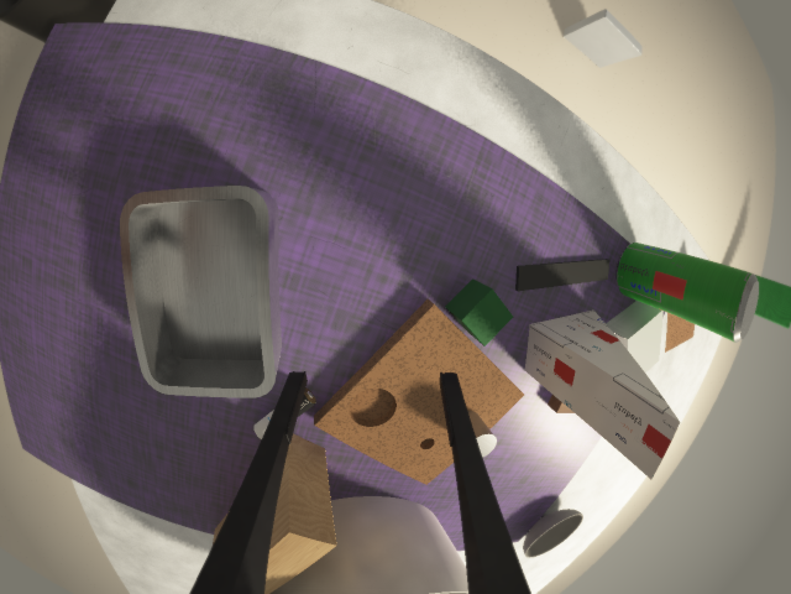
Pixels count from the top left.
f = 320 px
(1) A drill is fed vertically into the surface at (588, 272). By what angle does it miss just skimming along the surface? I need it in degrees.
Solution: 90
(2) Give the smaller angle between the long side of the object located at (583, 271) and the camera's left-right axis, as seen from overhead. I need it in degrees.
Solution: 3
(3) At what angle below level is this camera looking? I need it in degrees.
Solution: 69
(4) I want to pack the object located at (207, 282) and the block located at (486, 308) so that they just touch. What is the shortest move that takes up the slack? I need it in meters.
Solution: 0.108
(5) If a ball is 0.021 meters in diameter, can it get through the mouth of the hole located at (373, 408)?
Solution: Yes
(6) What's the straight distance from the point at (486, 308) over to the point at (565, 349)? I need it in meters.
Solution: 0.068
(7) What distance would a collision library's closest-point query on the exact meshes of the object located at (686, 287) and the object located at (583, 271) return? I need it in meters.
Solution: 0.013
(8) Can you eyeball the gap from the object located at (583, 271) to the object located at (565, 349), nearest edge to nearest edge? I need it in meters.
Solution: 0.028
